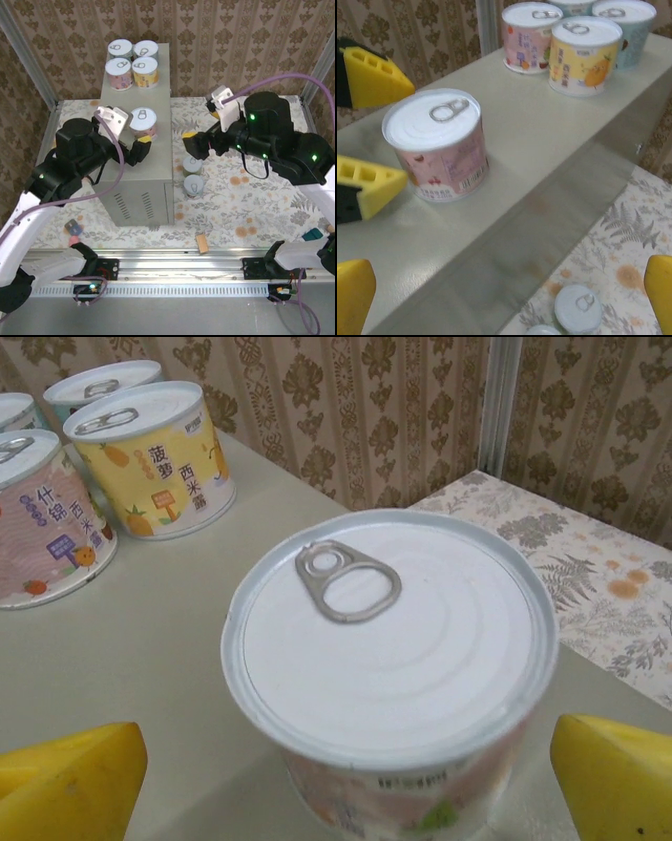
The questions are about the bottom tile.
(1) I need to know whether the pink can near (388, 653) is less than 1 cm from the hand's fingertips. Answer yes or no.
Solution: No
